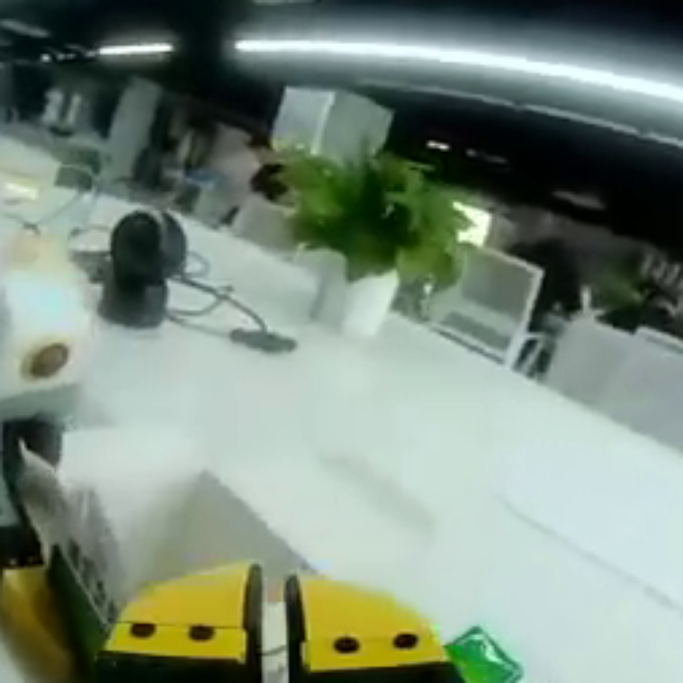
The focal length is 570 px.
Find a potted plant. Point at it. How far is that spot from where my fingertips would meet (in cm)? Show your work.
Where the fingertips would meet: at (343, 527), depth ~ 12.8 cm
Potted plant: at (371, 209), depth ~ 90.5 cm
Ahead = object depth - fingertip depth = 90.5 - 12.8 = 77.7 cm
Right of the fingertips ~ 10.9 cm
Down from the fingertips ~ -19.2 cm
Distance = sqrt(ahead**2 + right**2 + down**2) = sqrt(77.7**2 + 10.9**2 + (-19.2)**2) = 80.8 cm
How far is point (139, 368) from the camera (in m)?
0.55
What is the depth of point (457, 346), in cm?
118.4
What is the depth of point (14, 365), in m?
0.24
